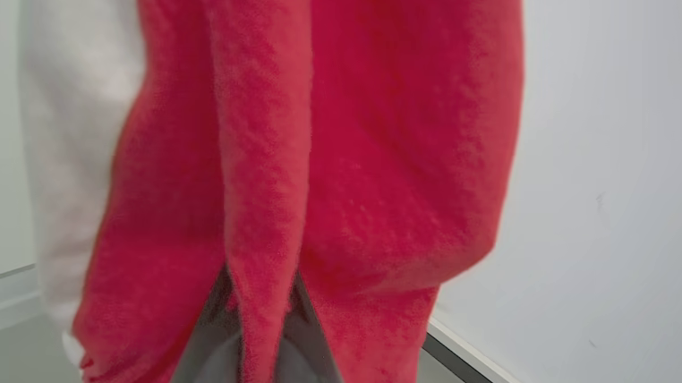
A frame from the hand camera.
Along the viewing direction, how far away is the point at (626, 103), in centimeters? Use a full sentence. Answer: Looking through the camera, the point at (626, 103) is about 45.8 centimeters away.
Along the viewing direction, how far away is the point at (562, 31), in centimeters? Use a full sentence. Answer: Looking through the camera, the point at (562, 31) is about 48.6 centimeters away.
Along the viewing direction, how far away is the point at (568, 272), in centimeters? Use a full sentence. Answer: Looking through the camera, the point at (568, 272) is about 51.4 centimeters away.
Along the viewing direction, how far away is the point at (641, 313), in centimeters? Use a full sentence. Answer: Looking through the camera, the point at (641, 313) is about 47.1 centimeters away.
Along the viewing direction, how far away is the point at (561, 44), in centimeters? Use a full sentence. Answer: Looking through the camera, the point at (561, 44) is about 48.8 centimeters away.
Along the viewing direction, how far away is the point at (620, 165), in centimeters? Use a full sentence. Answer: Looking through the camera, the point at (620, 165) is about 46.7 centimeters away.
